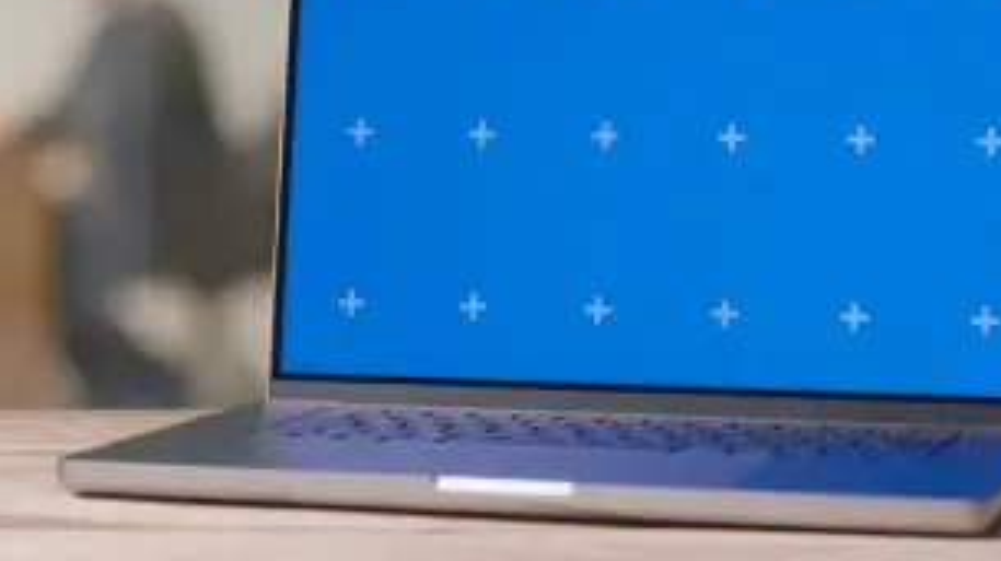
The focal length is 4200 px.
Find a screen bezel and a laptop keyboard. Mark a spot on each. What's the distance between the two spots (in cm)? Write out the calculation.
Screen bezel: pixel (690, 395), depth ≈ 172.4 cm
Laptop keyboard: pixel (615, 434), depth ≈ 167.0 cm
Difference across the image ≈ 3.6 cm
Depth difference = 172.4 - 167.0 = 5.4 cm
Distance = √(difference across the image² + depth difference²) = √(3.6² + 5.4²) = 6.5 cm
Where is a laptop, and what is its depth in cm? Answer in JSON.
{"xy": [661, 201], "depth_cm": 174.5}
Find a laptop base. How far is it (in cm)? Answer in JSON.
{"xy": [562, 474], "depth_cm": 157.8}
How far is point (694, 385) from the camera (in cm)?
172.5
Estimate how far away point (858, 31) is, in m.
1.739
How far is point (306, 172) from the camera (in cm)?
178.5
